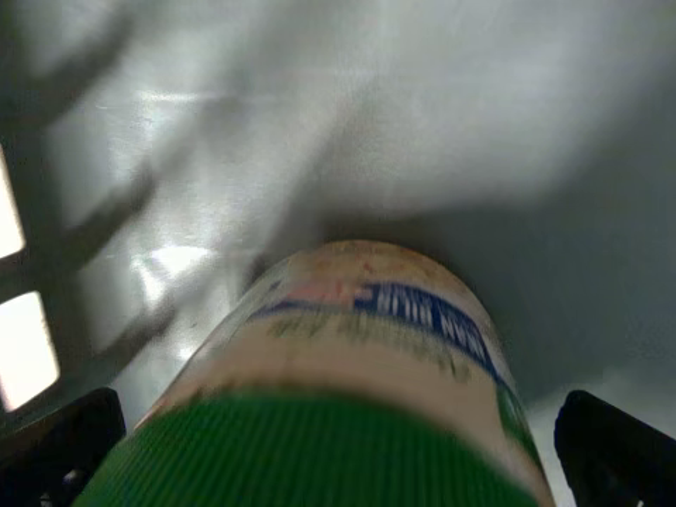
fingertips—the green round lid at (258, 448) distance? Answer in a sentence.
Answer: Right now, the green round lid at (258, 448) is 4.9 cm from the gripper tips.
